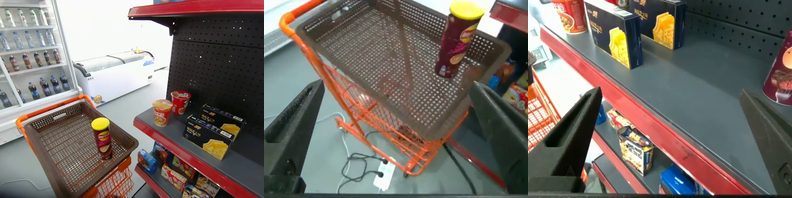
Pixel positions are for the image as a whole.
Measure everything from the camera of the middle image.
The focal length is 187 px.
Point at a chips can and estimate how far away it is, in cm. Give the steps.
Position in the image: (457, 38)
Endpoints: (443, 34), (469, 44)
Apparent span = √((469 − 443)² + (44 − 34)²) = 28 px
Physical span ≈ 6.5 cm
Distance = focal length × physical span ÷ apparent span = 187 × 6.5 ÷ 28 = 43.4 cm
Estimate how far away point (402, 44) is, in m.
0.621
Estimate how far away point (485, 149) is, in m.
1.042
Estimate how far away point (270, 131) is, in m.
0.084
